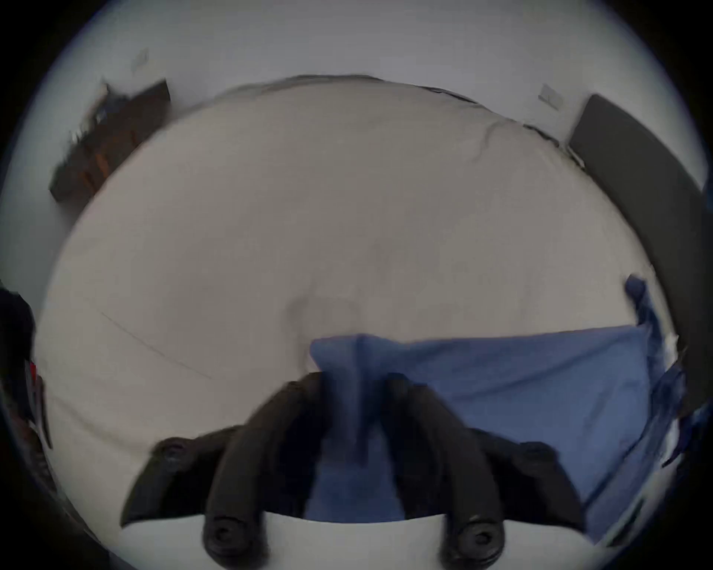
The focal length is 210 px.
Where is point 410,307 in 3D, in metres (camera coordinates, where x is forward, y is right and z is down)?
(0.118, 0.031, 0.012)

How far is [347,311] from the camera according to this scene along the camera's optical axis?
0.115 metres

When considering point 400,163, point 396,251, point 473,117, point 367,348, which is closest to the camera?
point 367,348

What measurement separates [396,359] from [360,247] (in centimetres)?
7.3

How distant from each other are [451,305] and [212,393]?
0.146 metres

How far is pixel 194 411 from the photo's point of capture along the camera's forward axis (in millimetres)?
79

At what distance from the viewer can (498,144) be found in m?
0.293

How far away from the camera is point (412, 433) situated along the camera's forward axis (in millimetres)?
62

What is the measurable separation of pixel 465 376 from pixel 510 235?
0.443ft

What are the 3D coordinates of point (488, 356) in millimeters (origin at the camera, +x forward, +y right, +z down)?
(117, 86, 46)

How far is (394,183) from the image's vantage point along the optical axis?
175mm

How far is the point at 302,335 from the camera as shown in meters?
0.106

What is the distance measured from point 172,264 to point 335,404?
15.2 centimetres

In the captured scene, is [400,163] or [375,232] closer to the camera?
[375,232]

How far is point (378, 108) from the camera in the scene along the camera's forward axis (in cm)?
29.3

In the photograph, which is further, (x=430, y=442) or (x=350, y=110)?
(x=350, y=110)

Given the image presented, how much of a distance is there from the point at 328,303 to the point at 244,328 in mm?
49

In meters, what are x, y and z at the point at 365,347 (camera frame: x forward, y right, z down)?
(0.107, 0.004, 0.032)

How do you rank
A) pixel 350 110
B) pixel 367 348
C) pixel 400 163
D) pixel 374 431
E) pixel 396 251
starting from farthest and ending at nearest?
pixel 350 110 → pixel 400 163 → pixel 396 251 → pixel 367 348 → pixel 374 431

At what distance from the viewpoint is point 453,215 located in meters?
0.161

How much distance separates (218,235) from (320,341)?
111 millimetres

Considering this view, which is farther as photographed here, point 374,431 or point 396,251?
point 396,251

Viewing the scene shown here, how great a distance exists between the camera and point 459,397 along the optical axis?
11.5 cm
